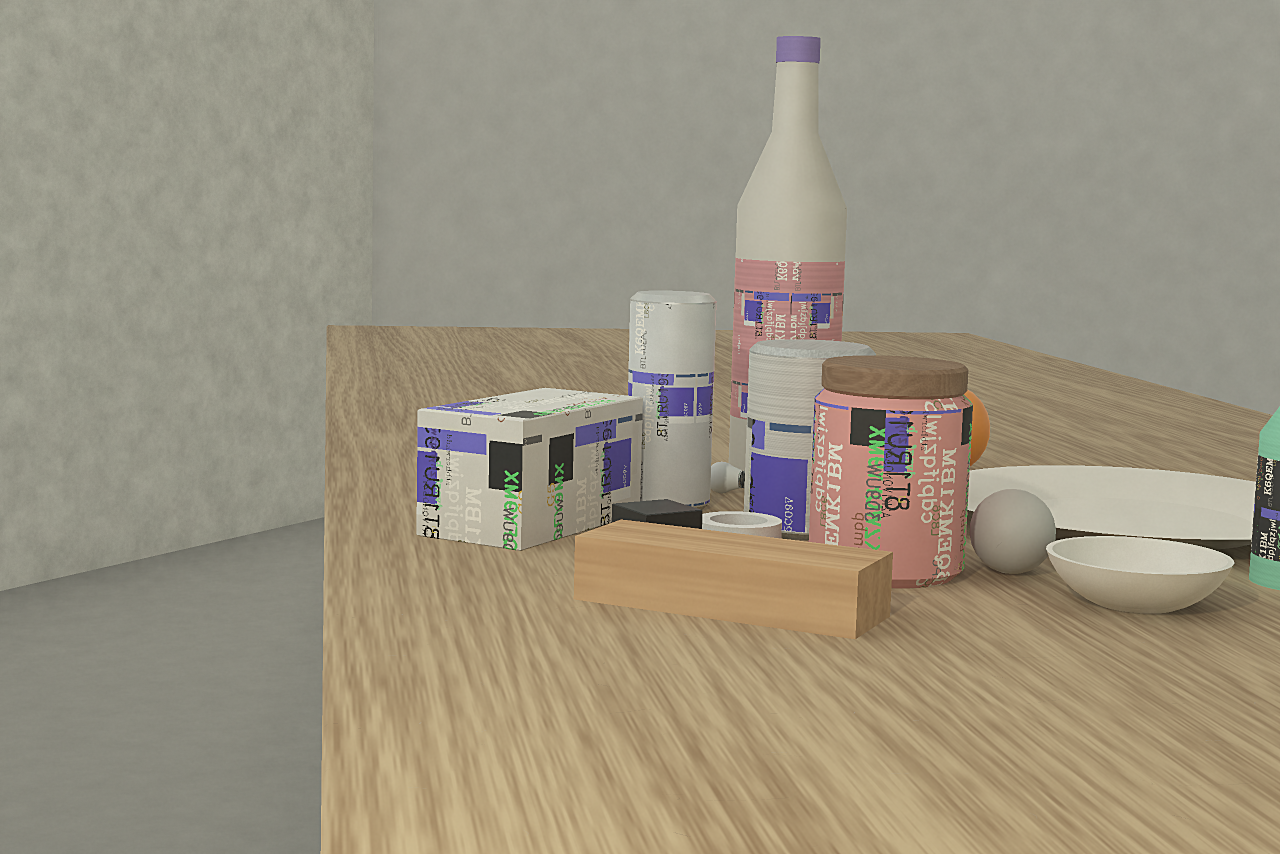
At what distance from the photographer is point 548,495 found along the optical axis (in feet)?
3.35

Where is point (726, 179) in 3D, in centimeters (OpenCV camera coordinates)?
(20.2, -57.8, 426.6)

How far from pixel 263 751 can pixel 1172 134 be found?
2.19 metres

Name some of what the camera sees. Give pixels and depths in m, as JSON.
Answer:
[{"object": "bulb", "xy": [726, 477], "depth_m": 1.188}, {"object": "bowl", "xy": [1135, 584], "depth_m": 0.873}]

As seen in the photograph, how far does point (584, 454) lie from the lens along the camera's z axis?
1.05 meters

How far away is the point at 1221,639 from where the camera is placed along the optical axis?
2.786 feet

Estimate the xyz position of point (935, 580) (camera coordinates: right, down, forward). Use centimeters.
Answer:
(15.2, 7.9, 93.8)

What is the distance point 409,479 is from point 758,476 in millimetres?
274

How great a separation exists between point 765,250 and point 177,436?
324.3 cm

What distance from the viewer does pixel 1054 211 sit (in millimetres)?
3880

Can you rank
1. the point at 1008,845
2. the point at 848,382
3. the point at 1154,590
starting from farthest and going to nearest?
the point at 848,382, the point at 1154,590, the point at 1008,845

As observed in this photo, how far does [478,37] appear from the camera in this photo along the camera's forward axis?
4.58m

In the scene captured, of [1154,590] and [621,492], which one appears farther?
[621,492]

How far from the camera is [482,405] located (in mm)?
1047

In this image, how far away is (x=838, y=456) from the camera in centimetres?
93.4

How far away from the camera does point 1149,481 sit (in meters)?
1.22

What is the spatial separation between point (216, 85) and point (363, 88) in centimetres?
54.0
